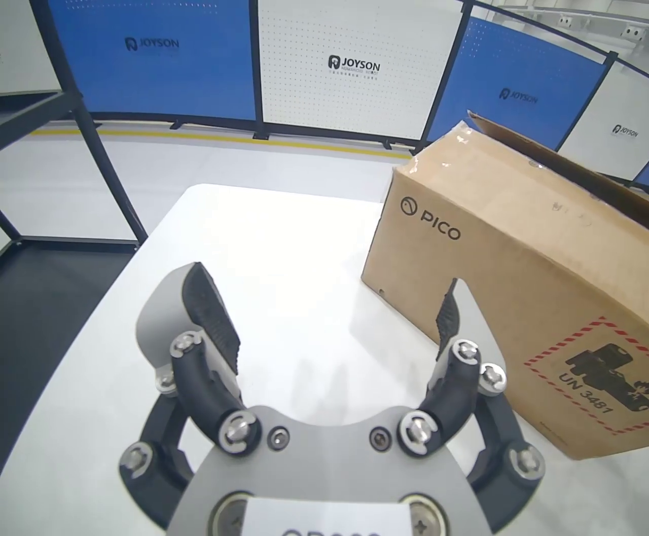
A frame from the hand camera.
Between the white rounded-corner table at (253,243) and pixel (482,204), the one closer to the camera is pixel (482,204).
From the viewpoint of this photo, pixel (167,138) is 192.6 centimetres away.
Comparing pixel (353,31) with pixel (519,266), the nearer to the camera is pixel (519,266).
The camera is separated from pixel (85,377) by 21.8 centimetres.
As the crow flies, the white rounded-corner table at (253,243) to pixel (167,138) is 223.1 centimetres.
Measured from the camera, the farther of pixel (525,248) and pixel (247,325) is pixel (247,325).
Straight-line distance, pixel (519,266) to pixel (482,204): 5.6 centimetres.
